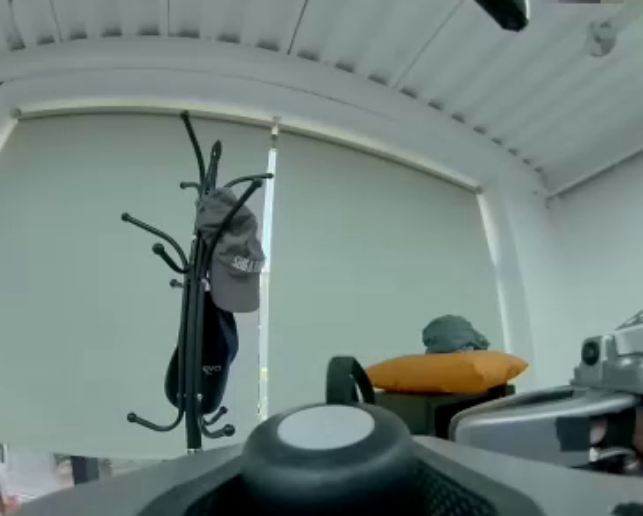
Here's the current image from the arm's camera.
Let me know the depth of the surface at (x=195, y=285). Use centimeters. About 55.2 cm.
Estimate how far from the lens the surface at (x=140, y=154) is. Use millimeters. About 1314 mm.
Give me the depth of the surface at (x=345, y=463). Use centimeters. About 6.4 cm.
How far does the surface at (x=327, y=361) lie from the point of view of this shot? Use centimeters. About 120.1 cm.
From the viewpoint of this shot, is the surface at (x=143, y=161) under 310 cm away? Yes.
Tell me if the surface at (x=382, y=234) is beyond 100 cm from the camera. Yes.
